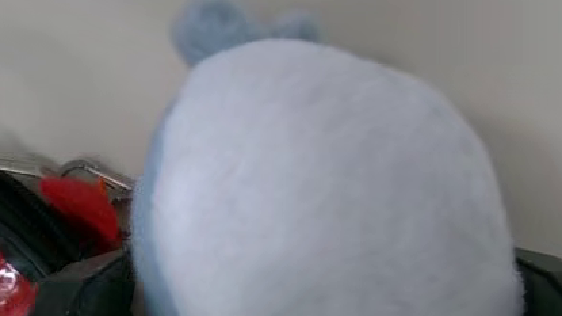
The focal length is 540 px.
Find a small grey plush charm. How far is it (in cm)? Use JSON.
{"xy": [325, 254], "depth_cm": 7.3}
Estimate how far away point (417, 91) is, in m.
0.084
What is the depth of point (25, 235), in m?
0.144
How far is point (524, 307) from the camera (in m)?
0.081
